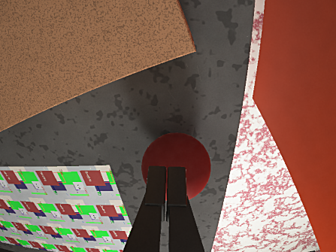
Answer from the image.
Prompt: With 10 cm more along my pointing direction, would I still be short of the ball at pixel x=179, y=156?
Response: no

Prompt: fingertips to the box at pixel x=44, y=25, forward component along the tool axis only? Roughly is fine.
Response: ~5 cm

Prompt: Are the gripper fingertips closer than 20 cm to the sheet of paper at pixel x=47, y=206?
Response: no

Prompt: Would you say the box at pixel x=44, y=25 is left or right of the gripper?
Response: left

